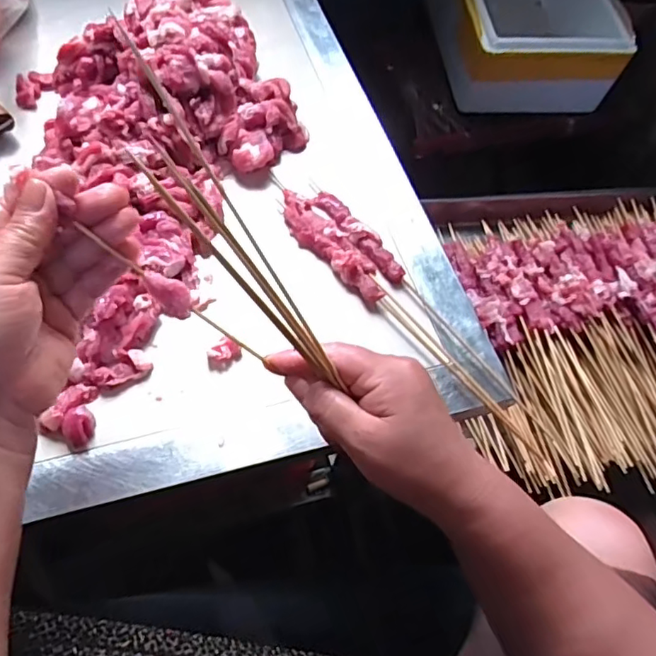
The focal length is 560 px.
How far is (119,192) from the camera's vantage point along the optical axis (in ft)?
0.95

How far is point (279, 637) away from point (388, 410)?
63.9cm

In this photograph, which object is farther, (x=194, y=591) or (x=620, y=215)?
(x=194, y=591)

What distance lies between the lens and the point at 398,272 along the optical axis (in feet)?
1.47

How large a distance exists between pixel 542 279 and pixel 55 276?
509 millimetres

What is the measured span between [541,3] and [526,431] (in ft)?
2.61

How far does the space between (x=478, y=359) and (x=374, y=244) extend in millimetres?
122

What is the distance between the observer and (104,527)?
2.559ft

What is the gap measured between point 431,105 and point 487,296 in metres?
0.41

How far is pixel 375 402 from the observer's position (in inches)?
12.26

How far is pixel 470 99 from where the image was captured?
870mm

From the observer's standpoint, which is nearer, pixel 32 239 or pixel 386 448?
pixel 32 239

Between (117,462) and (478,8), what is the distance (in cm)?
80.4

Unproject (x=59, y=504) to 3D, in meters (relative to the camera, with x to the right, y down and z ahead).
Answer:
(-0.170, 0.112, 0.343)

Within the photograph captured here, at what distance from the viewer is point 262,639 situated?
79.7 centimetres

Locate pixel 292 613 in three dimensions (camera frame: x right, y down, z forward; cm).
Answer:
(-5.3, 41.2, 80.9)

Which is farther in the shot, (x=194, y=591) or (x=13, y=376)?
(x=194, y=591)

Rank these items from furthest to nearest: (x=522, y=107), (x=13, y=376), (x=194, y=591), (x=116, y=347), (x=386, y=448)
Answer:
(x=522, y=107), (x=194, y=591), (x=116, y=347), (x=386, y=448), (x=13, y=376)

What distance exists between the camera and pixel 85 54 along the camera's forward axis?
48.6 cm

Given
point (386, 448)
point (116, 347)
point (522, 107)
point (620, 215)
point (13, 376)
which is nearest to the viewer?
point (13, 376)

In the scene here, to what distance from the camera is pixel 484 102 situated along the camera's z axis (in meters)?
0.87

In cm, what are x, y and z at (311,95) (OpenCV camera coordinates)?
(-1.8, -23.9, 56.8)

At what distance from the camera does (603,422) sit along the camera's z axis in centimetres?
58.0
